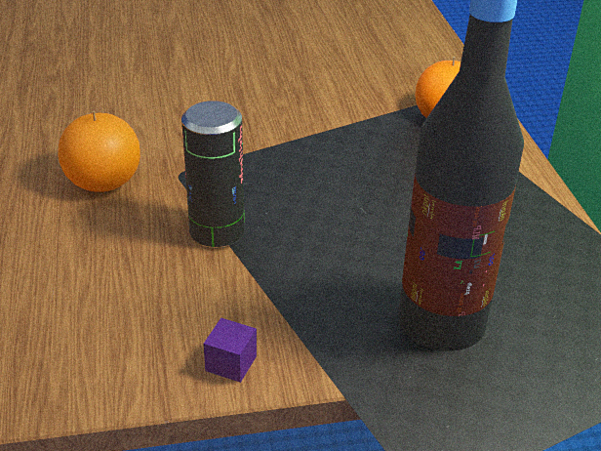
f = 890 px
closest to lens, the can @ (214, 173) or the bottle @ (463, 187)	The bottle.
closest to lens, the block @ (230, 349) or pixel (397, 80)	The block @ (230, 349).
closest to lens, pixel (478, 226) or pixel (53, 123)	Pixel (478, 226).
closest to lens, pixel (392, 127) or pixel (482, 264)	Pixel (482, 264).
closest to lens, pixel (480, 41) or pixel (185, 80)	Pixel (480, 41).
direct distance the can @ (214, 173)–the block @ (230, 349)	7 inches.
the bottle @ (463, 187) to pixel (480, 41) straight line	4 inches.
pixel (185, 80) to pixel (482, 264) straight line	21 inches.
